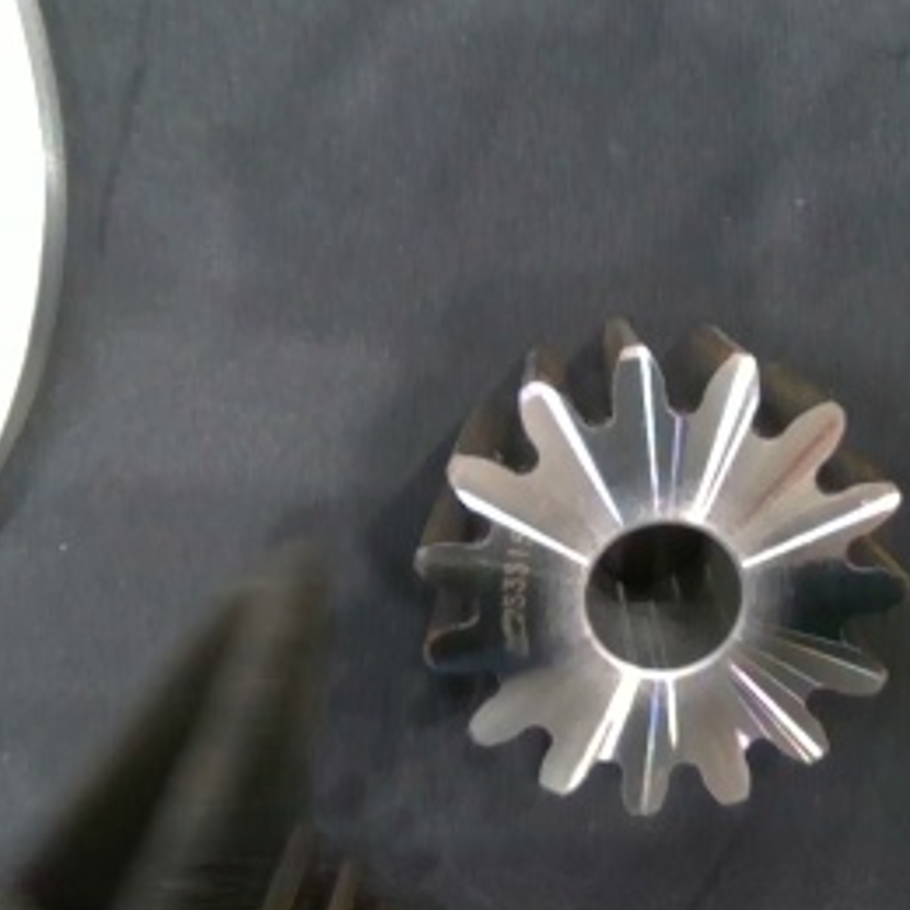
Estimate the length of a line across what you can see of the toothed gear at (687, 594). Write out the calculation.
Real span ≈ 4.7 cm
Opposite edges: (457, 454), (855, 696)
Apparent span = √((855 - 457)² + (696 - 454)²) = 466 px
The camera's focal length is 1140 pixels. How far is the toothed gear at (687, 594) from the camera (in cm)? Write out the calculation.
Depth = focal length · real span / apparent span = 1140 · 4.7 / 466 = 11.5 cm
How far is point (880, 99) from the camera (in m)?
0.127
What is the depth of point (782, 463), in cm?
10.9
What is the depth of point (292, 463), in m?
0.141
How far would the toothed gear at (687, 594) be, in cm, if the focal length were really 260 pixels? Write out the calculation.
Depth = focal length · real span / apparent span = 260 · 4.7 / 466 = 2.6 cm
